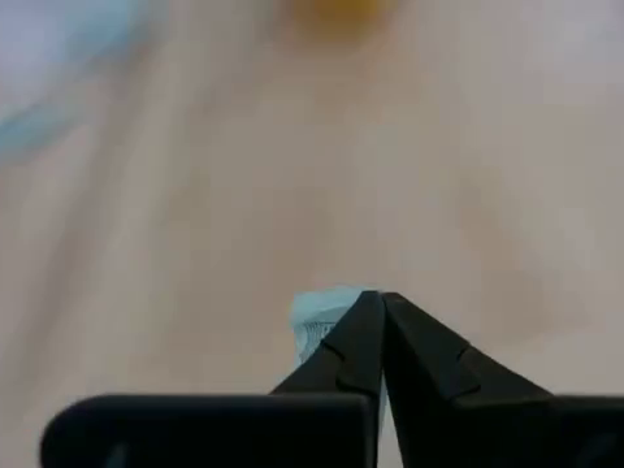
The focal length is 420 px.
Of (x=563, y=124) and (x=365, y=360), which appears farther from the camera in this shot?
(x=563, y=124)

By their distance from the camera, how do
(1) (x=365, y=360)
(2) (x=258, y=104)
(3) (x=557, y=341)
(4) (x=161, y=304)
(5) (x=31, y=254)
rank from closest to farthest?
1. (1) (x=365, y=360)
2. (3) (x=557, y=341)
3. (4) (x=161, y=304)
4. (5) (x=31, y=254)
5. (2) (x=258, y=104)

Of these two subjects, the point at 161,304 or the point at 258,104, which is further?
the point at 258,104

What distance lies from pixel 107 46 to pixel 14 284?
0.231m

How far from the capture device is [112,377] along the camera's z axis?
0.182 m

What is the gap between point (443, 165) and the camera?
10.05 inches

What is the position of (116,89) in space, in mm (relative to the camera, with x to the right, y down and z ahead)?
(-143, -107, 319)

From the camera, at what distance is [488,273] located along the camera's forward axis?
0.205 m

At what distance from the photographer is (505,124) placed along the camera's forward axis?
27.8 centimetres

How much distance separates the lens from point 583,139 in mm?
265

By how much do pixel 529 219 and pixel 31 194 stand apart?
0.931 feet

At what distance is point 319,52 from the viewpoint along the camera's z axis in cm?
34.4

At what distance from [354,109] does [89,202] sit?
17.7cm

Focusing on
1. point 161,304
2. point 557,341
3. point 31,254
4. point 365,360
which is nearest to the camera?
point 365,360

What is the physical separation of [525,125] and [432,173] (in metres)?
0.085

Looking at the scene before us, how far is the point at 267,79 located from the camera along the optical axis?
321 millimetres

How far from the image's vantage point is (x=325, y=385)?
0.061 metres

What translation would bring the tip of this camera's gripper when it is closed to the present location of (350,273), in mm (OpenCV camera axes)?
(2, 0, 101)

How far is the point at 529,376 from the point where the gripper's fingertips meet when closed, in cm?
10.7

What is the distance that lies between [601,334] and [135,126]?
29.5 cm

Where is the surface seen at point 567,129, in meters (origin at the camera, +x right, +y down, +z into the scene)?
(0.171, -0.070, 0.272)

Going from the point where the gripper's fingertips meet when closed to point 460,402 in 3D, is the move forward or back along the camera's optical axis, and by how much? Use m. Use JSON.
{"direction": "back", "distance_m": 0.053}

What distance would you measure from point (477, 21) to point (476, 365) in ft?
1.277

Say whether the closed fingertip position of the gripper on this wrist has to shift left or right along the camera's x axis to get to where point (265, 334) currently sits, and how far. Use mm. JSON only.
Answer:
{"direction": "left", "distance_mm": 37}

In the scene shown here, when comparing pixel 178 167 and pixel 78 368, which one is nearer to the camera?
pixel 78 368

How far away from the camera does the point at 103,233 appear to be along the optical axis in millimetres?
233

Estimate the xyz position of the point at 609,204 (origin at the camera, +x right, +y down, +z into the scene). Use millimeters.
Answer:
(169, -17, 230)
